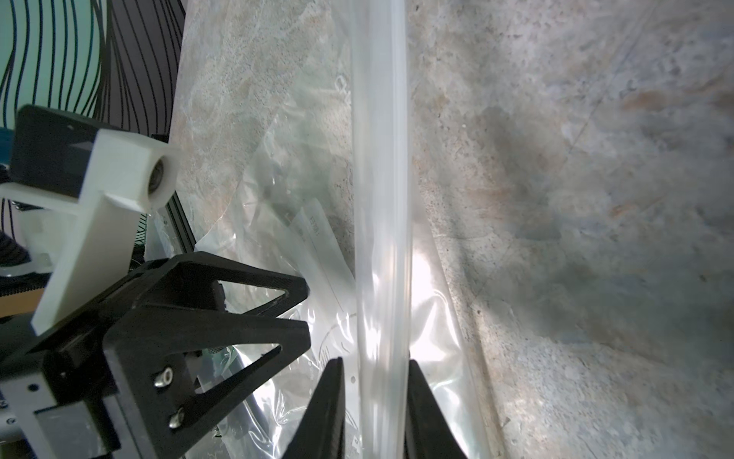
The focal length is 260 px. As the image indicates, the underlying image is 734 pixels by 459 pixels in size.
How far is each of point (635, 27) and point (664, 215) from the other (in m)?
0.051

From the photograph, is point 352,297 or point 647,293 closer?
point 647,293

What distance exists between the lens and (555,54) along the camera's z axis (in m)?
0.084

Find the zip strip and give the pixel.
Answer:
[381, 198]

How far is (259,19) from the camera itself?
18.5 cm

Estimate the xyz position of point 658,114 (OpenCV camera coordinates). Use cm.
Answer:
(8.0, -3.0, 7.2)

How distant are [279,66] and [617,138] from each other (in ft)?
0.616

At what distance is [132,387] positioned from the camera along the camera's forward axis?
9.9 centimetres

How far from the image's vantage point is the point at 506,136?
9.6 centimetres

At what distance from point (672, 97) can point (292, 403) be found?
0.285 m

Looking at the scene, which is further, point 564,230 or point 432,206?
point 432,206

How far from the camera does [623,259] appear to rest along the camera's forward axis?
81 mm

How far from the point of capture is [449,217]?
4.52 inches

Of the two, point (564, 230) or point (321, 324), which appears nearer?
point (564, 230)

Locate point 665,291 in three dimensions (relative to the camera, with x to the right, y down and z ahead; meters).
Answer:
(0.086, 0.018, 0.076)

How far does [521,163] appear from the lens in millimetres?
94

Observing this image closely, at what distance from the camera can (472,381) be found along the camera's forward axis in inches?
4.62

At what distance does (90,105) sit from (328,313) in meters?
0.415
